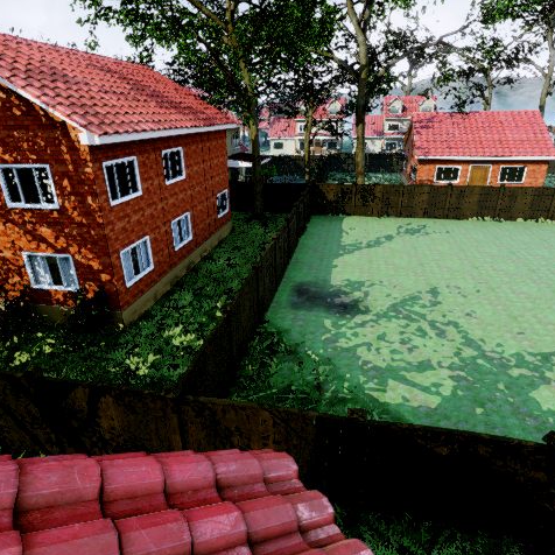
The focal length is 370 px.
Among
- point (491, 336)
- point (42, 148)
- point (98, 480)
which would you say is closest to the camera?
point (98, 480)

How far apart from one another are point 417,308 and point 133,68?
1875 cm

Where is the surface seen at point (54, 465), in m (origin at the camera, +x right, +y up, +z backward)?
(-1.56, -1.31, -2.58)

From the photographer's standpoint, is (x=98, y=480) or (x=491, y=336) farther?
(x=491, y=336)

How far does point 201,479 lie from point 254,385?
7.69 m

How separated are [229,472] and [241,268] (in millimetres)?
15164

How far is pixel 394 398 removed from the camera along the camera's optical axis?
33.7 ft

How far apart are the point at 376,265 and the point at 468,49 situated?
25755 mm

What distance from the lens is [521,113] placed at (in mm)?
33127

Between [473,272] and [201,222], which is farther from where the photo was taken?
[201,222]

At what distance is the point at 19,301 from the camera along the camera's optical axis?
1317cm

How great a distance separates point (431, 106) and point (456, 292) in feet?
185

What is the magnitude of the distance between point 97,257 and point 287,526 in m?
11.7

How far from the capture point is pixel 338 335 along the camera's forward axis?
13.2 metres

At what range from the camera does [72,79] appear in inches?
512

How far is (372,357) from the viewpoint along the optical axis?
472 inches

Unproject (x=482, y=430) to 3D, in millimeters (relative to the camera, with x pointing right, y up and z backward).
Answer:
(4998, -3748, -9192)

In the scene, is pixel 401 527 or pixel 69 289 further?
pixel 69 289

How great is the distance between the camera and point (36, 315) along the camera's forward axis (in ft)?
46.6

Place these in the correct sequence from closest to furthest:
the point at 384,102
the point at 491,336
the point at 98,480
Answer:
the point at 98,480 → the point at 491,336 → the point at 384,102

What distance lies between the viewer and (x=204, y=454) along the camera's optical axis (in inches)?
142

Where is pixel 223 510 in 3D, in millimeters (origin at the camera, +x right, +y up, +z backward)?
(-418, -1785, -2858)

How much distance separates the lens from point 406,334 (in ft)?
43.4
